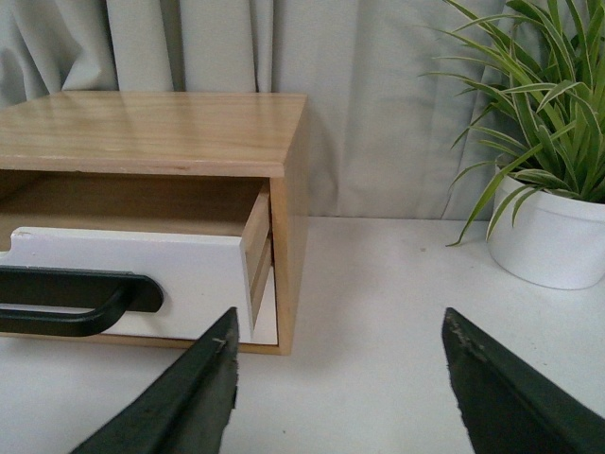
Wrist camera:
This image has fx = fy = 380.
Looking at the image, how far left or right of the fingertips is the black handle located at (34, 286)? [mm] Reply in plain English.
173 mm to the left, roughly.
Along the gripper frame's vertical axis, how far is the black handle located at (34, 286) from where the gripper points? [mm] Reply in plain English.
You'd move 74 mm down.
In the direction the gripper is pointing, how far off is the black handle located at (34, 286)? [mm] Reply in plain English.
Around 105 mm to go.
